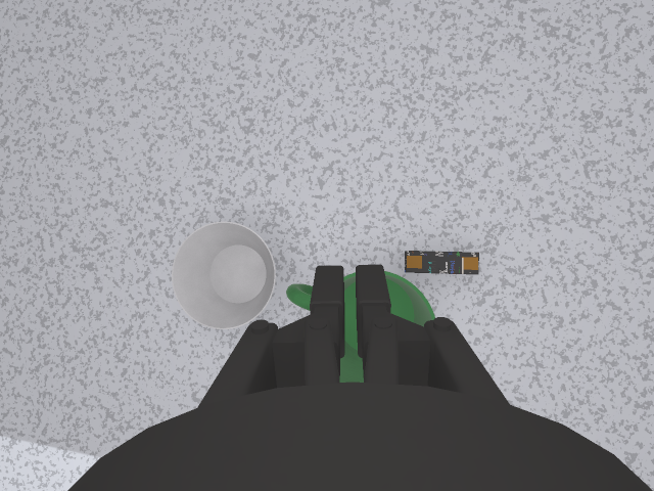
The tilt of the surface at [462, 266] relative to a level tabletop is 0 deg.
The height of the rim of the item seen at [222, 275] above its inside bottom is 0.033 metres.
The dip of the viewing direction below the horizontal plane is 82 deg.
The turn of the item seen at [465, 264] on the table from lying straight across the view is 2 deg.
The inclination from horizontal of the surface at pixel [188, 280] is 64 deg.
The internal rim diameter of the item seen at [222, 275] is 0.082 metres.
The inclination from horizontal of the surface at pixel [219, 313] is 64 deg.
